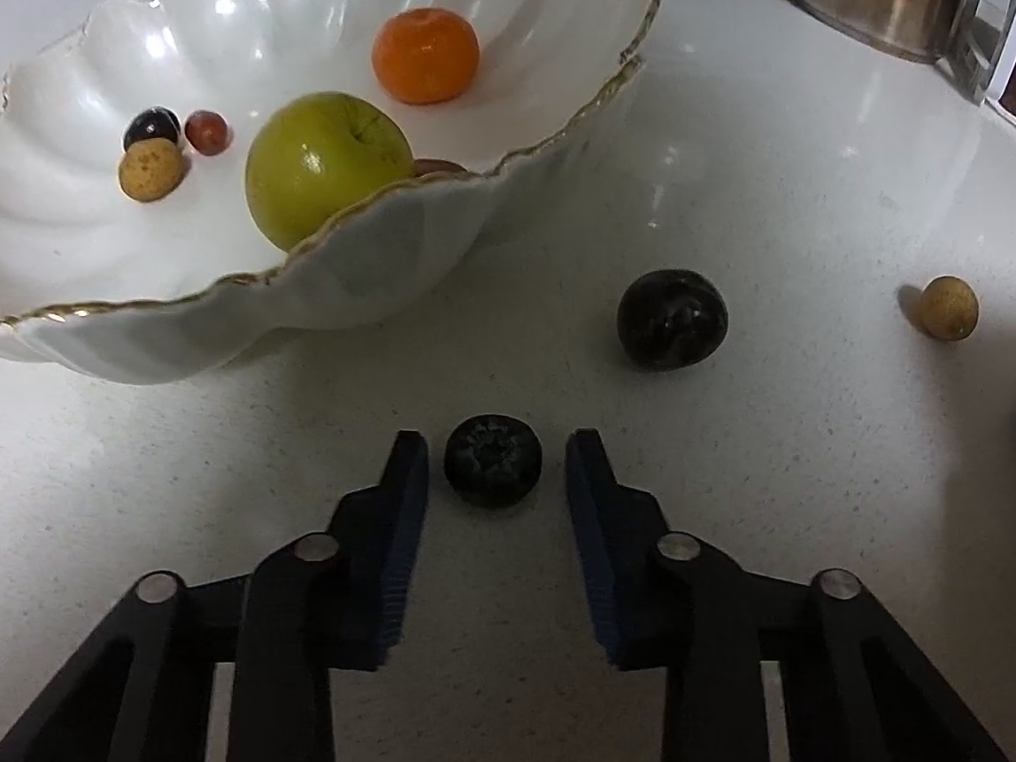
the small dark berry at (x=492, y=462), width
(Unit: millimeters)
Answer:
22 mm
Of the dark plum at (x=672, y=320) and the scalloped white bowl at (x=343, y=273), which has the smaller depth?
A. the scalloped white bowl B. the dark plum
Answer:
A
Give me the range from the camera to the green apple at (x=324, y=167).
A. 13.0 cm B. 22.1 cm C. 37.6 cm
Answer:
A
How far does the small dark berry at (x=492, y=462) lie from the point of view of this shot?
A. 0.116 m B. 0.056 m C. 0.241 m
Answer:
A
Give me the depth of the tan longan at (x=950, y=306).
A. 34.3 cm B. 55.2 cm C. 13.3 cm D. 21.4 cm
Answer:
C
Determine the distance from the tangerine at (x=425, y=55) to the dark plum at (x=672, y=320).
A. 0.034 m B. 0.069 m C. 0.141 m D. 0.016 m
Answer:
C
